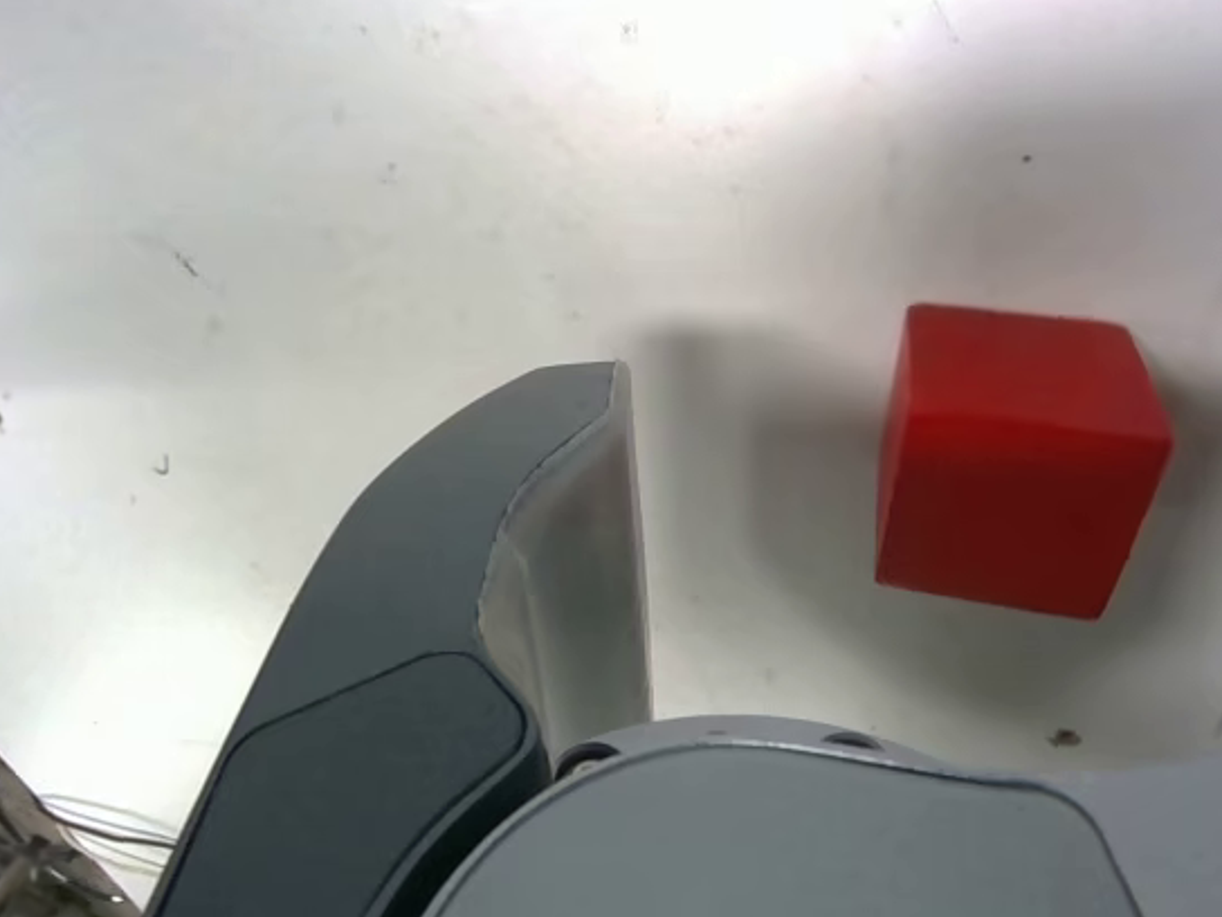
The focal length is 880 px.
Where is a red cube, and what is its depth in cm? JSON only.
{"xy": [1023, 459], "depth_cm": 14.2}
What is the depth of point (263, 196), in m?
0.198
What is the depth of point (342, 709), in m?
0.072
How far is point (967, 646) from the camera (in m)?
0.219
